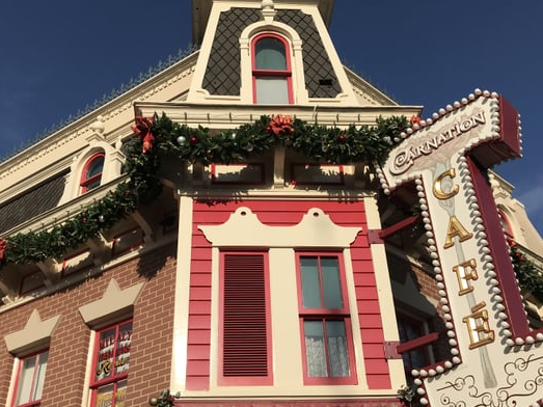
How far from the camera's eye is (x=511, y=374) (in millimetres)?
8320

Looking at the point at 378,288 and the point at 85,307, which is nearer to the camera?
the point at 378,288

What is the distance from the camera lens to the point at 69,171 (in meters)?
16.3

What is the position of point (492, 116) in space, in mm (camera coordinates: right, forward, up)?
(3326, 10029, 1305)

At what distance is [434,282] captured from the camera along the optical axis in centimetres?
1314

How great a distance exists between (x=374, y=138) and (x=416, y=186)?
1.06 metres

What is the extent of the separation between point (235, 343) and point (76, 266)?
512cm

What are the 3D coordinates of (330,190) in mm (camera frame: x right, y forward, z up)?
(994, 11201, 220)

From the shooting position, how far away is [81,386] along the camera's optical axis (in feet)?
38.4

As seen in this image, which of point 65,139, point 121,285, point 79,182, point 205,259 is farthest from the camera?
point 65,139

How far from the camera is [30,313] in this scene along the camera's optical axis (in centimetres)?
1359

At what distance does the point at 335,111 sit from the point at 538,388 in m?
5.57

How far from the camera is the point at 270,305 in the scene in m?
9.88

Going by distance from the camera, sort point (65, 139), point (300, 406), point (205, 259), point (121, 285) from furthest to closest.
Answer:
point (65, 139), point (121, 285), point (205, 259), point (300, 406)

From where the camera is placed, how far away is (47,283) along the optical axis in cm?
1361

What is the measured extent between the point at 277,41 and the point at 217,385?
724 centimetres

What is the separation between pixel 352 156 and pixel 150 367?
4742 millimetres

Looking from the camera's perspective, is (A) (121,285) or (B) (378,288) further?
(A) (121,285)

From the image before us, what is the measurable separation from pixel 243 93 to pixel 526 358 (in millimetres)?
6717

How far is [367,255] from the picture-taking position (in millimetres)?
10526

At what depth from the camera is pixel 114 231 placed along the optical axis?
12.9m

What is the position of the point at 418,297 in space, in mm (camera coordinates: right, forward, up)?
(2706, 12260, -1723)

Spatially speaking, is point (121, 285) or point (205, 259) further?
point (121, 285)
